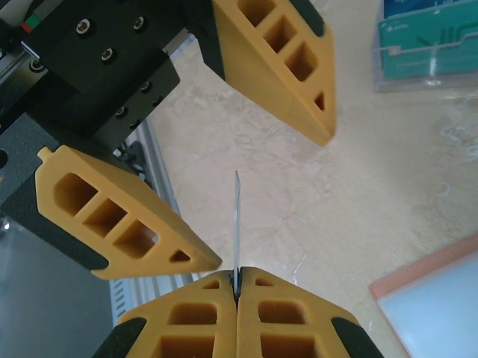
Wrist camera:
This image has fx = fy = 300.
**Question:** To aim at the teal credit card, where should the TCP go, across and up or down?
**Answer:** 19.2 centimetres to the right, then 7.6 centimetres up

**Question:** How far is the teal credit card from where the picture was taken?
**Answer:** 26.9 centimetres

